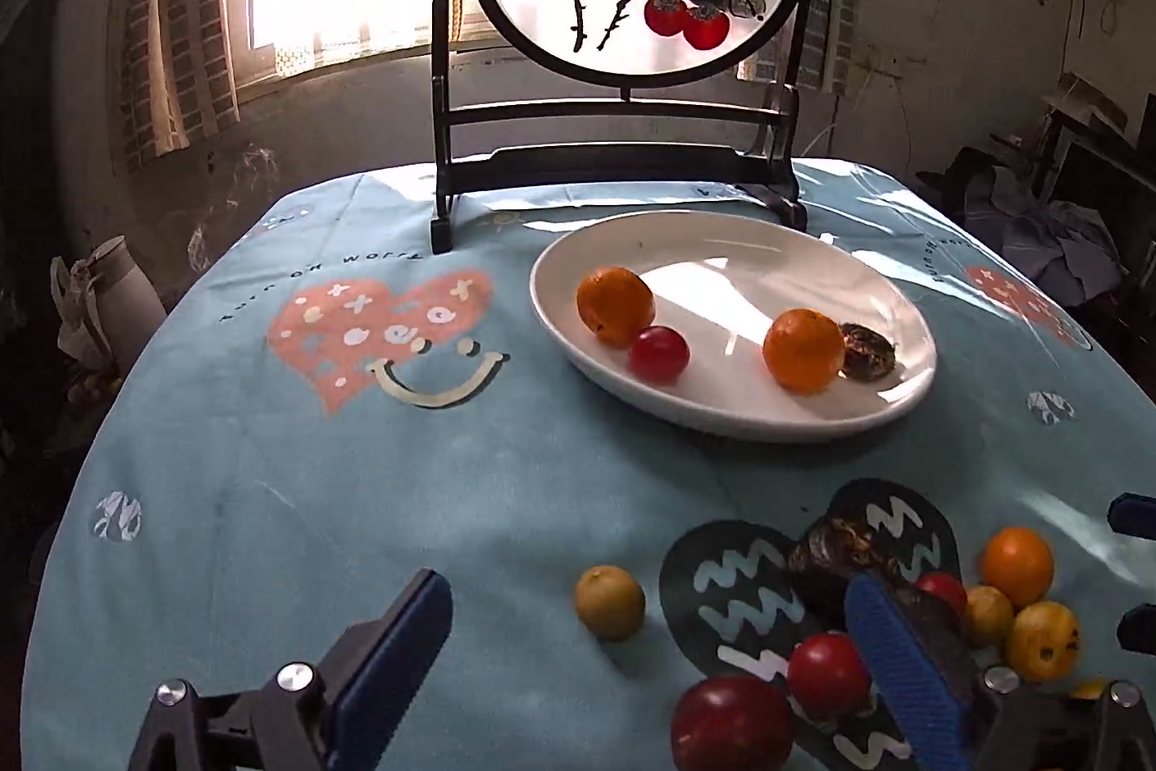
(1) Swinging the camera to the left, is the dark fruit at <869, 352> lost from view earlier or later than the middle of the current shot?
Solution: earlier
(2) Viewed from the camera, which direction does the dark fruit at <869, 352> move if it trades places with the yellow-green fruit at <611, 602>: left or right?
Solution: left
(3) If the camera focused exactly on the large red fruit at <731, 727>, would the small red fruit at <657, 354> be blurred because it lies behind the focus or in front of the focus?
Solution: behind the focus
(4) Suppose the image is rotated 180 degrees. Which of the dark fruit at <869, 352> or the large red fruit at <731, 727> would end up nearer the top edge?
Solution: the large red fruit
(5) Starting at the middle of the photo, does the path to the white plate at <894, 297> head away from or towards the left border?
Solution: away from
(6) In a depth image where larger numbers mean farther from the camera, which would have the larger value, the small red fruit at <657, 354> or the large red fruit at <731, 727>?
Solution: the small red fruit
